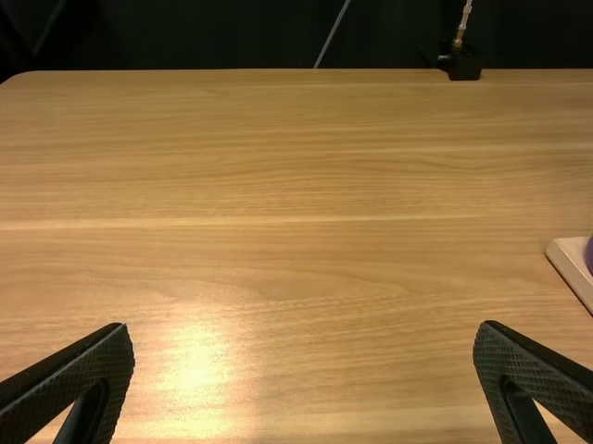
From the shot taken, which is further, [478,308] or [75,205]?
[75,205]

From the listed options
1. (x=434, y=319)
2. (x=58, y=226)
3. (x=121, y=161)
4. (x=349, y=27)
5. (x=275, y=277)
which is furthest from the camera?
(x=349, y=27)

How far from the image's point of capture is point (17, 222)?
1.001 ft

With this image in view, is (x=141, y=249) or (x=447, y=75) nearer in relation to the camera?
(x=141, y=249)

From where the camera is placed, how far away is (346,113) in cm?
46.1

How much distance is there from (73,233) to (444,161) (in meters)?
0.357

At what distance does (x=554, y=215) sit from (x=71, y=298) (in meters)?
0.397

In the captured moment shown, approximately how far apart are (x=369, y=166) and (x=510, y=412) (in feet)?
1.053

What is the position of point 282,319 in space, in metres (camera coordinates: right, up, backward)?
(-0.012, -0.066, -0.240)

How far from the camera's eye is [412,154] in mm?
390

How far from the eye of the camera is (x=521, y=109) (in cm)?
47.7

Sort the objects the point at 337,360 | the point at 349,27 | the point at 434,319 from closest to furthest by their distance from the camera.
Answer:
the point at 337,360, the point at 434,319, the point at 349,27

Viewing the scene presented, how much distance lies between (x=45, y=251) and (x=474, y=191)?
0.377 metres

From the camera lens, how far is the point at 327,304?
0.249m

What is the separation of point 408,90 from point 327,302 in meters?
0.387

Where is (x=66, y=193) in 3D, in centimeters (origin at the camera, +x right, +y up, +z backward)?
(-21.7, 2.5, -33.5)

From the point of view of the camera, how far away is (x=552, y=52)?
1.992 feet

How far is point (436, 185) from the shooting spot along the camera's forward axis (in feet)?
1.152

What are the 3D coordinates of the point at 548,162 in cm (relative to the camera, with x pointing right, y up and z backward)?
(26.7, 6.2, -38.5)

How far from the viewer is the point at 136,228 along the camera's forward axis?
0.988 feet

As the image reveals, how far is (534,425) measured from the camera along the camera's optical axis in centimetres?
6.4

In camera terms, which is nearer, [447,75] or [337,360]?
[337,360]

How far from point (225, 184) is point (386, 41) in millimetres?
388
